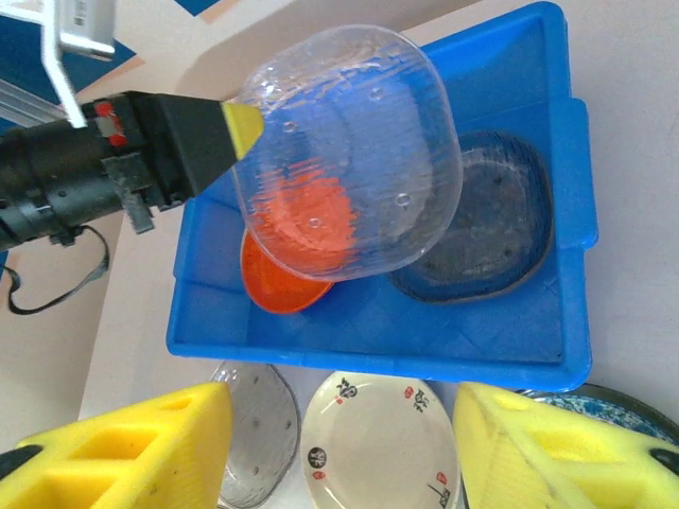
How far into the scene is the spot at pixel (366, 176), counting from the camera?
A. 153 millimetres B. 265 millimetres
B.

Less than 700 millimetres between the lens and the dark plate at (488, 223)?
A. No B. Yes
B.

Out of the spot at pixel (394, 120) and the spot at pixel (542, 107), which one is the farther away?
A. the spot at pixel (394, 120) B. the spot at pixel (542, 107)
B.

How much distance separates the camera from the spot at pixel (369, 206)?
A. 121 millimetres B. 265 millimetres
B.

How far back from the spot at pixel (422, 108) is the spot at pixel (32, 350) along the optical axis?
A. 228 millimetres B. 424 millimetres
B.

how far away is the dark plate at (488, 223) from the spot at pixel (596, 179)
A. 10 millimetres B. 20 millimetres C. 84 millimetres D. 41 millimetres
C.

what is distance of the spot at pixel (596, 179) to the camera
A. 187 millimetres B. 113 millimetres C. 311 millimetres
C.

